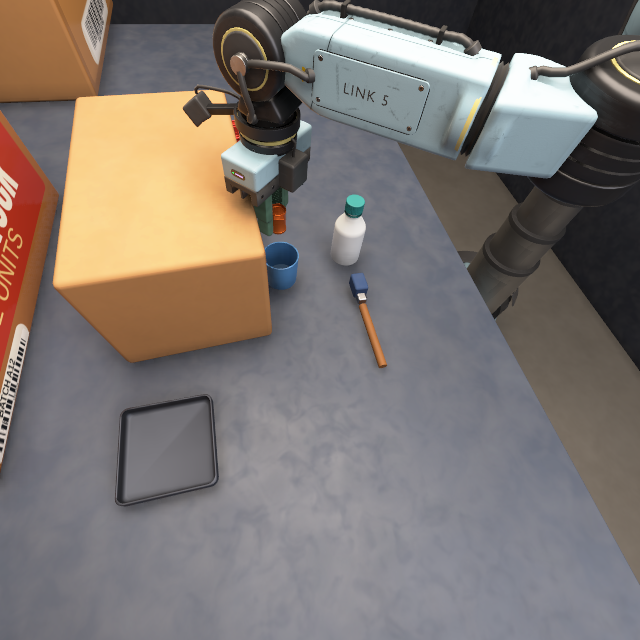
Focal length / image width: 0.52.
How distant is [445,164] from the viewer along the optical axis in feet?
7.37

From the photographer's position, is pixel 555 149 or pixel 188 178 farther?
pixel 188 178

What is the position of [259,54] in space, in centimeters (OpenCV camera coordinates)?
(-5.0, -21.8, 28.3)

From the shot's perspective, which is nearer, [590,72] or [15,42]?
[590,72]

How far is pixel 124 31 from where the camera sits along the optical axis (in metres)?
1.04

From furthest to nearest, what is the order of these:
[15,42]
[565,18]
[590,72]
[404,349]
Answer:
[565,18]
[15,42]
[404,349]
[590,72]

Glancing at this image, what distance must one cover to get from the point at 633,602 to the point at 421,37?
65.4 cm

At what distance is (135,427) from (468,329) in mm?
540

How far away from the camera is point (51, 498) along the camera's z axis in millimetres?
422

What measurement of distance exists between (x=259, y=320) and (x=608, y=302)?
6.161 ft

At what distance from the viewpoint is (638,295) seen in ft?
5.00

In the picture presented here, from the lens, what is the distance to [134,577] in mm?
390

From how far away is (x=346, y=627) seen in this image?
0.38 meters

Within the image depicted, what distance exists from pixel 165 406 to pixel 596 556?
23.53 inches

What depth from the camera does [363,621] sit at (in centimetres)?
38.6

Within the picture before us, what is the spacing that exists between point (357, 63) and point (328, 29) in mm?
33

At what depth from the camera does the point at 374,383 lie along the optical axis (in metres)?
0.53

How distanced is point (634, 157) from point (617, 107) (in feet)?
0.14

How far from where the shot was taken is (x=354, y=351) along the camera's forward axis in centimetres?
55.7

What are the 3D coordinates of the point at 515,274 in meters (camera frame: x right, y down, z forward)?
(0.554, -0.129, 0.973)

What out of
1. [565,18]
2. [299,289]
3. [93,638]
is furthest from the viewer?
[565,18]

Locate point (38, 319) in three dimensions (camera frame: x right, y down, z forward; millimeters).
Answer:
(-444, -1, 542)
